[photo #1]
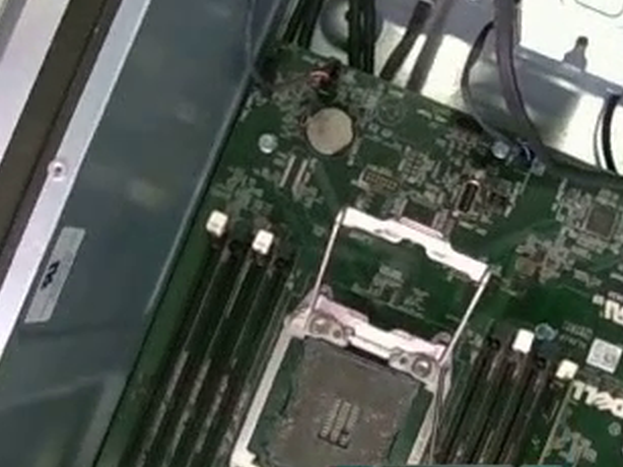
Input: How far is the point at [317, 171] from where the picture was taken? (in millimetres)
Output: Around 352 mm.
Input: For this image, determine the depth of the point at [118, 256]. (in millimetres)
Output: The depth is 290 mm.
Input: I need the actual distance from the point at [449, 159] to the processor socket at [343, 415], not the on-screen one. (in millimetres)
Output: Roughly 118 mm in a straight line.
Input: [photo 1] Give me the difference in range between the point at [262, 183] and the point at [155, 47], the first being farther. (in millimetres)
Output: Close to 107 mm.
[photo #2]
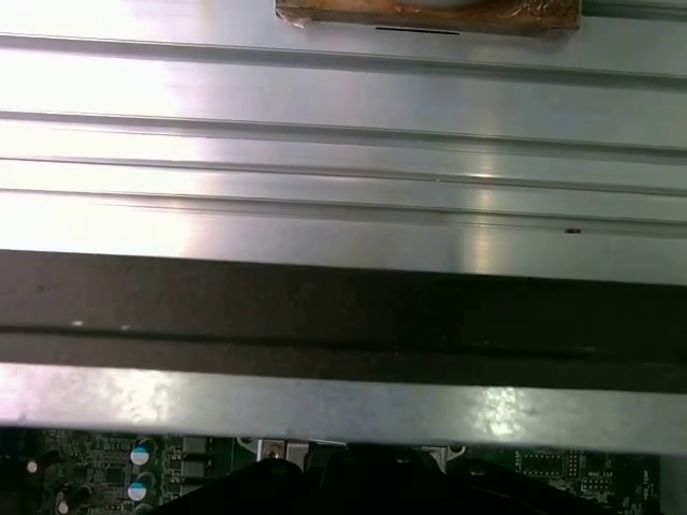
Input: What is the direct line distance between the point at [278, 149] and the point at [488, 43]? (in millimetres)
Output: ~126 mm
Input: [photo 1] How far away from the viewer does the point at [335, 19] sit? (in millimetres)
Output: Roughly 373 mm from the viewpoint.
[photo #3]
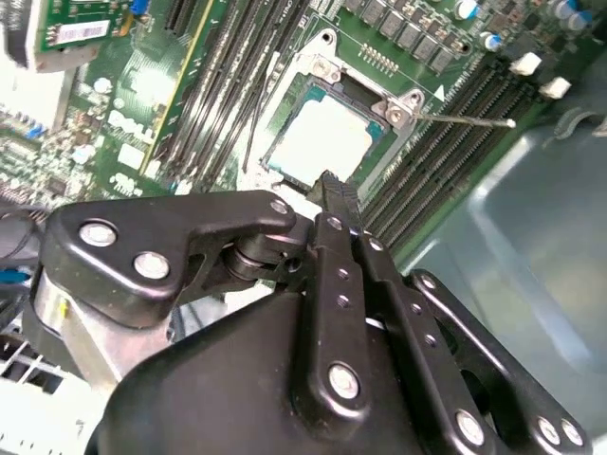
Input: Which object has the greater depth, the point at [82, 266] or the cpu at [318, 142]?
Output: The cpu at [318, 142] lies farther out.
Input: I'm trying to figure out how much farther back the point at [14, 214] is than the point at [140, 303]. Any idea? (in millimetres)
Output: It's 185 mm farther away.
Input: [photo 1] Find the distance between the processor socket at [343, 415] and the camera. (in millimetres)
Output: About 340 mm from the camera.
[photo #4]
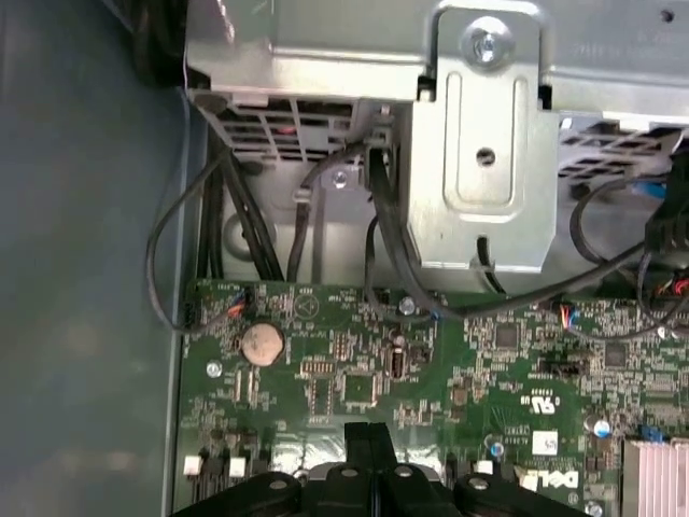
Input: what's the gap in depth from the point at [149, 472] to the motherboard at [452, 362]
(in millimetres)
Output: I'd say 31 mm.
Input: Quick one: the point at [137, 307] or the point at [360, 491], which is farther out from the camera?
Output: The point at [137, 307] is farther.
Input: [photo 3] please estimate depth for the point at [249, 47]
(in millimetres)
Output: Approximately 189 mm.
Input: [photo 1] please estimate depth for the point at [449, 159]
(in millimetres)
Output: 346 mm, roughly.
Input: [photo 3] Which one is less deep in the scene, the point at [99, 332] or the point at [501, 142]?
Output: That's the point at [99, 332].
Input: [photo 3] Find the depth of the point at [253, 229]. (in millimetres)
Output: Approximately 102 mm.
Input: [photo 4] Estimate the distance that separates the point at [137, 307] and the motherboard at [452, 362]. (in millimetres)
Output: My estimate is 148 mm.
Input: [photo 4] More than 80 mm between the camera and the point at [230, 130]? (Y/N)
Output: Y
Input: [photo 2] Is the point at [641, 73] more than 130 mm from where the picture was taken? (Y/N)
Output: Y
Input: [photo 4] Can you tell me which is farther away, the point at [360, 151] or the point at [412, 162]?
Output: Farther: the point at [360, 151]
